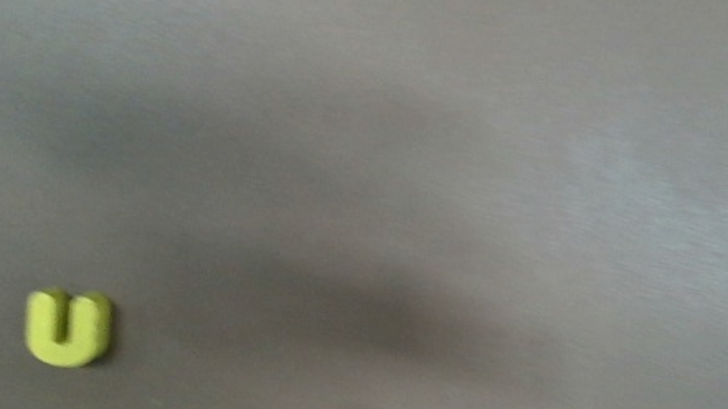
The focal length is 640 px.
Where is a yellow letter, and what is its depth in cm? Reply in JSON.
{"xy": [66, 325], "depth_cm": 21.4}
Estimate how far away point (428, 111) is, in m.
0.21
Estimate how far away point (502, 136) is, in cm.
20.8
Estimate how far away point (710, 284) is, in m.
0.21
